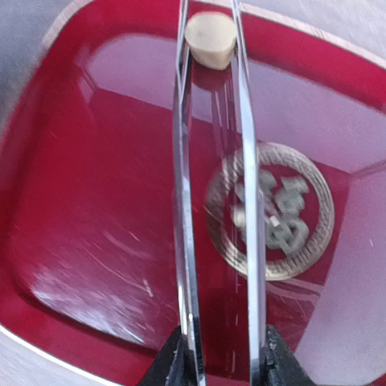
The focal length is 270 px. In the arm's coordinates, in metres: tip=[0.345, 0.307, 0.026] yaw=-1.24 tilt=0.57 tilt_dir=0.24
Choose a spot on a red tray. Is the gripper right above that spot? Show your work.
Red tray: at (104, 202)
Going straight down, the gripper lands at: (223, 326)
Offset right in the image ≈ -0.049 m
Offset up in the image ≈ 0.053 m
Image right, in the arm's axes = (cos(yaw), sin(yaw)) = (cos(-1.24), sin(-1.24)) = (0.325, -0.946)
Image up, in the arm's axes = (-sin(yaw), cos(yaw)) = (0.946, 0.325)
Move = offset right × image right + offset up × image up = -0.049 × (0.325, -0.946) + 0.053 × (0.946, 0.325) = (0.034, 0.064) m
Target = tip + move = (0.345, 0.307) + (0.034, 0.064) = (0.379, 0.371) m
Distance to move = √(0.034² + 0.064²) = 0.072 m
Lined up (within 0.02 m)? 0.072 ≥ 0.02, so no
